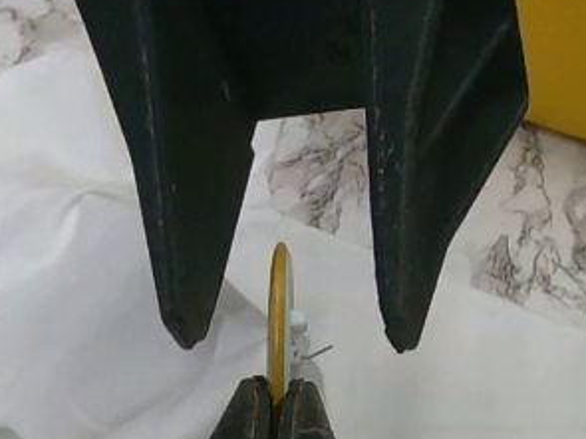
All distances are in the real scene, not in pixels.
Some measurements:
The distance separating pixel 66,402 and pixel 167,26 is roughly 26.0 centimeters.
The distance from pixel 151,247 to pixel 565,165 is 44.5 centimeters.
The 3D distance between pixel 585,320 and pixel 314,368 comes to 17.2 centimeters.
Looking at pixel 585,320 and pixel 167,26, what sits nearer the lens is pixel 167,26.
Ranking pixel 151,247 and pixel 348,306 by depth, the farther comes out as pixel 348,306.
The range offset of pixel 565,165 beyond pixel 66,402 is 16.9 centimeters.
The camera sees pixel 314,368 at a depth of 40.1 centimeters.
